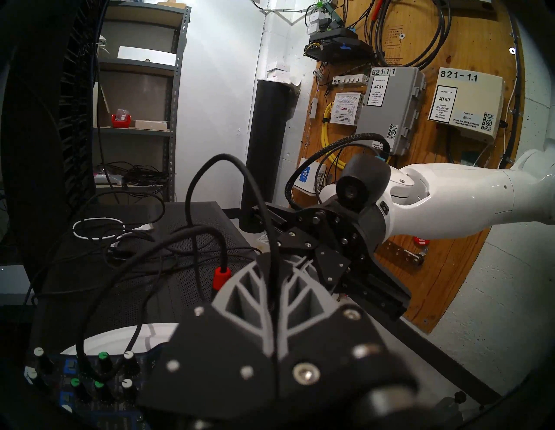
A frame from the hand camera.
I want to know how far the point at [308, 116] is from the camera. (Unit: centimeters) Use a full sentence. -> The point at [308, 116] has a depth from the camera of 144.7 centimeters.
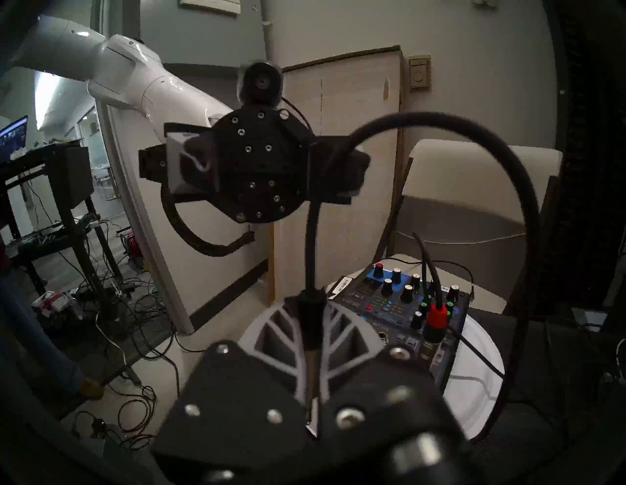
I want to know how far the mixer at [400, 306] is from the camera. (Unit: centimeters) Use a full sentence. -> The mixer at [400, 306] has a depth from the camera of 27.2 centimeters.
